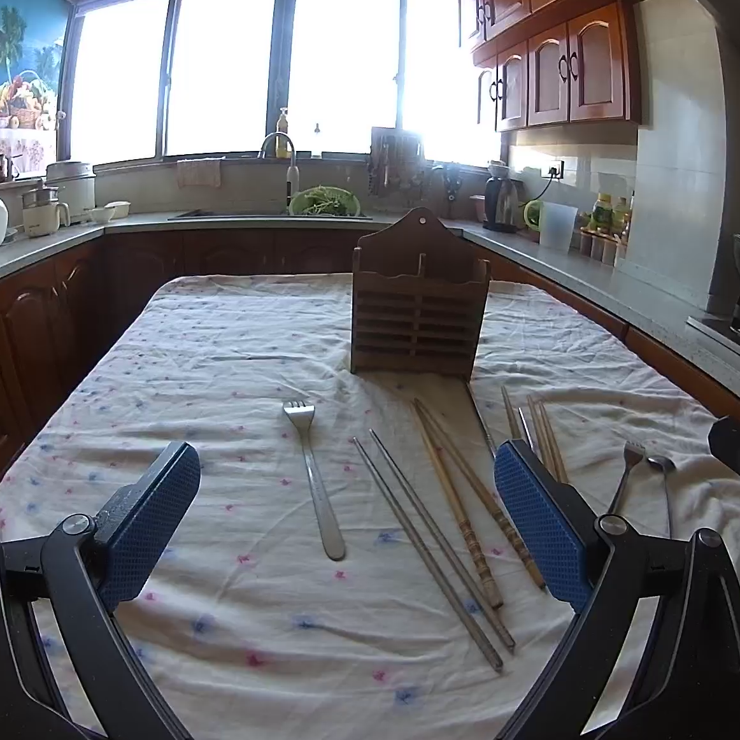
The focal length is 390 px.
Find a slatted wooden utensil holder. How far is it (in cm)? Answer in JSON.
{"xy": [420, 283], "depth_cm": 40.4}
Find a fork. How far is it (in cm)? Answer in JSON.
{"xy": [300, 415], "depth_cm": 34.2}
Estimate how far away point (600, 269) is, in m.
0.939
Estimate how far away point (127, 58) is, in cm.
162.7
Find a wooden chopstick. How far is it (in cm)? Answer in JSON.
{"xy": [456, 504], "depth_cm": 25.6}
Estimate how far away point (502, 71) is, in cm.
144.3
